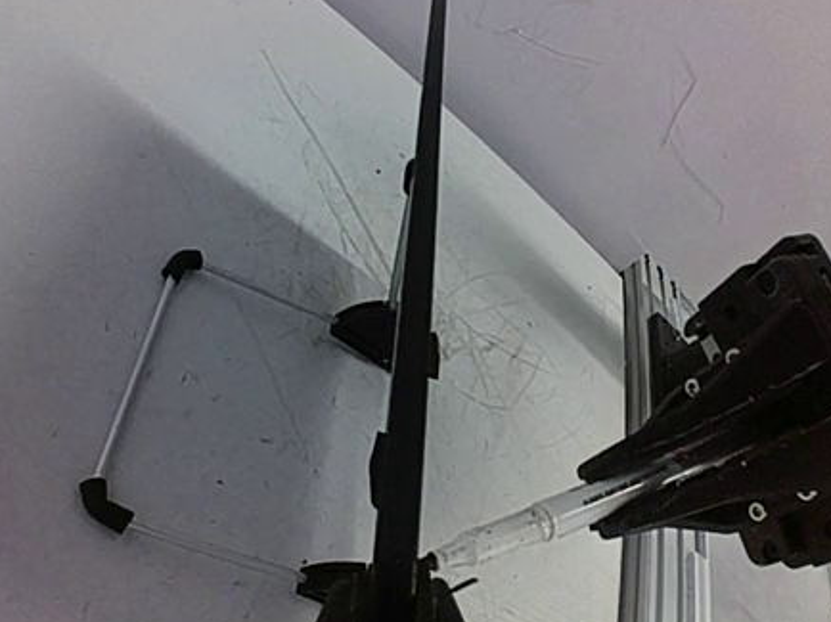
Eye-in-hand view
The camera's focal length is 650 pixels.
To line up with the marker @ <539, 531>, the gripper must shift right.
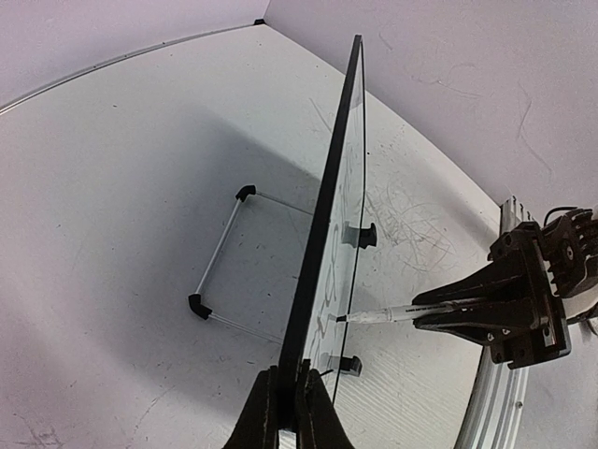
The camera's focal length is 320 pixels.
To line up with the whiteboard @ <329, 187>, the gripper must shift right.
